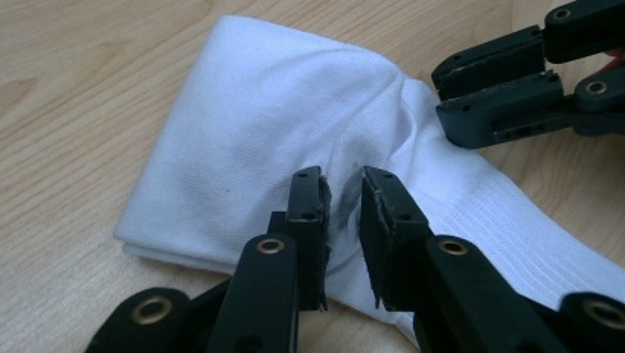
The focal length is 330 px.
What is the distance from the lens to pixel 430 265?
6.3 cm

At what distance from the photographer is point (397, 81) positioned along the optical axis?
10.2cm

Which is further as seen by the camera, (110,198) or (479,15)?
(479,15)

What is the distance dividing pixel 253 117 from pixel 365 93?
1.34 inches

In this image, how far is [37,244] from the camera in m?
0.099

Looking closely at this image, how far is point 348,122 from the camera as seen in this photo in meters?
0.097

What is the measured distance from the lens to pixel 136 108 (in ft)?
0.414

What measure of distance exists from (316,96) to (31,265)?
0.320ft

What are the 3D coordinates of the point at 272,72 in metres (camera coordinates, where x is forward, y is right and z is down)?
(0.095, -0.012, -0.030)

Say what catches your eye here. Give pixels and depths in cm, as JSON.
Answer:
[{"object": "white sock", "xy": [246, 139], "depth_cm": 8.9}]

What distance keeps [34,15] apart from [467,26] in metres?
0.210

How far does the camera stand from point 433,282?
62 mm

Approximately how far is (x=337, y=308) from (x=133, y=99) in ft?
0.354

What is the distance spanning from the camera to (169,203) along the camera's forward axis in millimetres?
84

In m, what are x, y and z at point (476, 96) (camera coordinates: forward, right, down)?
(0.122, 0.060, -0.030)

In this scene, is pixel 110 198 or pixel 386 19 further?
pixel 386 19

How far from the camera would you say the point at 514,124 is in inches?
4.57

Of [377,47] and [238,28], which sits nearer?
[238,28]
